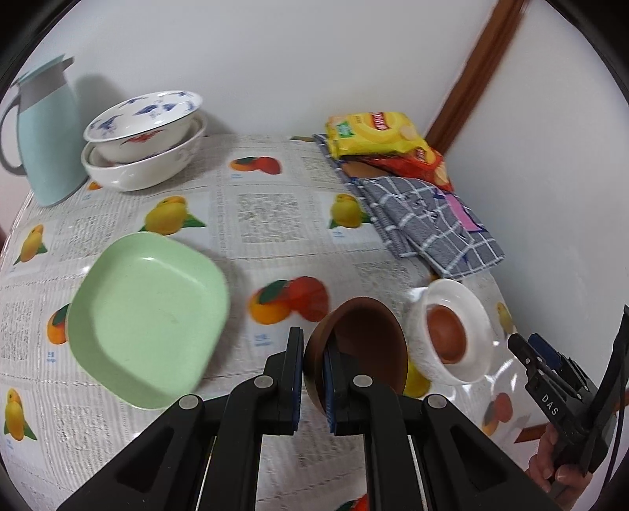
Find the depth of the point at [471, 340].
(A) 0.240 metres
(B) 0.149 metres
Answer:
A
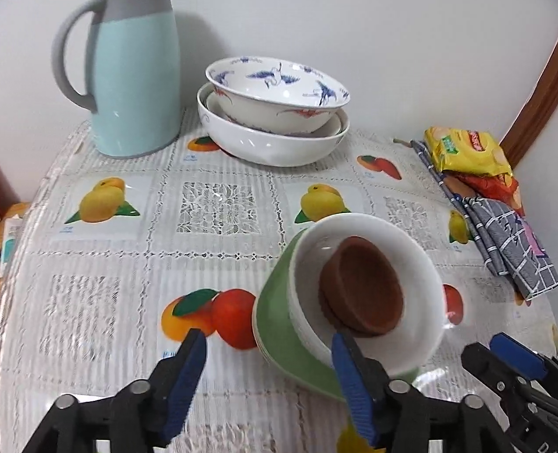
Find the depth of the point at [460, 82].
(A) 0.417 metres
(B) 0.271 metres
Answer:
A
